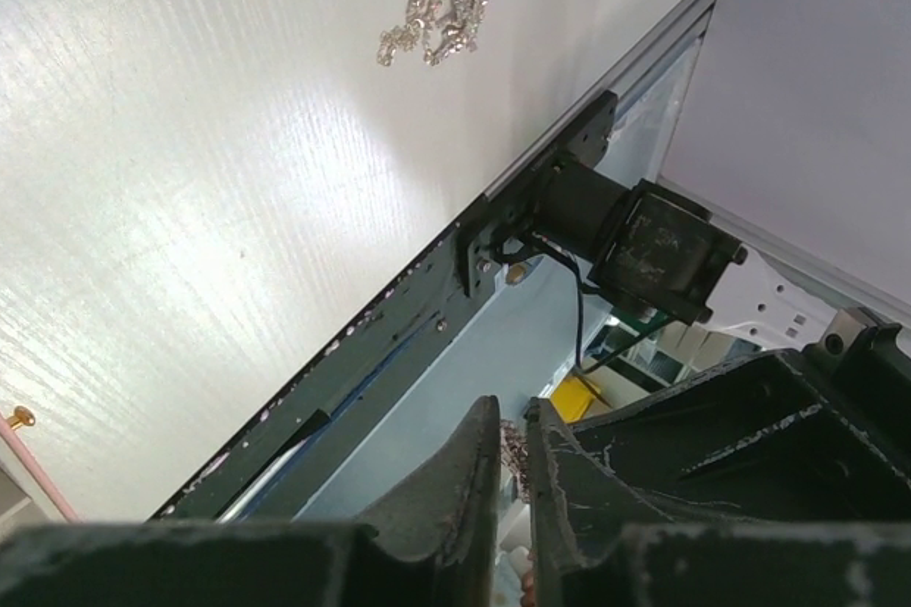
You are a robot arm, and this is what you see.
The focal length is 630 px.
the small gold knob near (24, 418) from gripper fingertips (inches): 6
